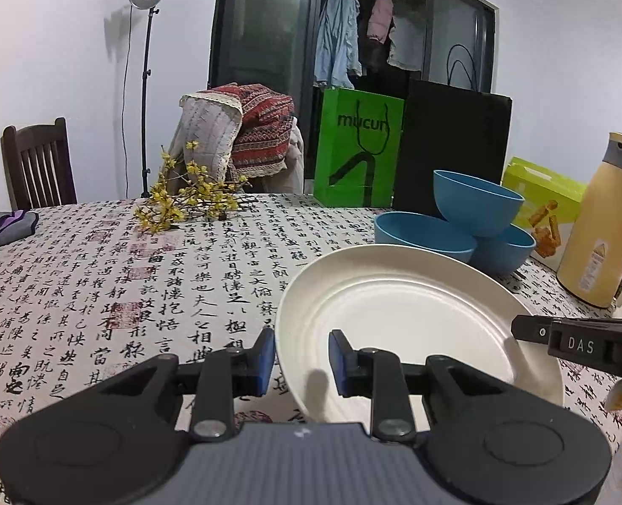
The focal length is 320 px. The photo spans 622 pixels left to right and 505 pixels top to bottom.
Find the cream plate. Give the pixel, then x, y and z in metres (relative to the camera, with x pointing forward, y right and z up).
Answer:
[412,310], at (0.220, 0.075, -0.042)

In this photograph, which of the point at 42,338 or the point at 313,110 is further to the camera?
the point at 313,110

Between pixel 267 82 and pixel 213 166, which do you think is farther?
pixel 267 82

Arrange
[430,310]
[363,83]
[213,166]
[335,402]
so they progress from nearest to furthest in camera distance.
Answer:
1. [335,402]
2. [430,310]
3. [213,166]
4. [363,83]

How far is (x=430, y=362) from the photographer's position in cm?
9.6

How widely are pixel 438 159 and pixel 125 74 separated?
1.67m

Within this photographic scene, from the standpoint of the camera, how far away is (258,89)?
114.8 centimetres

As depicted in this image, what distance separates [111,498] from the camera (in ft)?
0.10

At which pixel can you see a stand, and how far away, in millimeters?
(144, 104), 1429 millimeters

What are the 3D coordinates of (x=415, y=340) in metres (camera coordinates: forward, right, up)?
(0.199, 0.071, -0.059)

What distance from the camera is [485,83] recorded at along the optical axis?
2265mm

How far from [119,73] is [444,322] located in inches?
75.48

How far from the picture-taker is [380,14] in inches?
85.64

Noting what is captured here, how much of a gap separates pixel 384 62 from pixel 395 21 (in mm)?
465

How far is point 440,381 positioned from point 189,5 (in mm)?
2133

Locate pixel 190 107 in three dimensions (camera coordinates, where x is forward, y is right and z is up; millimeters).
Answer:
(1085, -471, 572)

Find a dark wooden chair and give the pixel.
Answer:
(38, 163)

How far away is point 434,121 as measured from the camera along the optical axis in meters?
0.65

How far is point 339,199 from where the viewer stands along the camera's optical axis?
0.72m

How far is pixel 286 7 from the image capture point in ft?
5.49
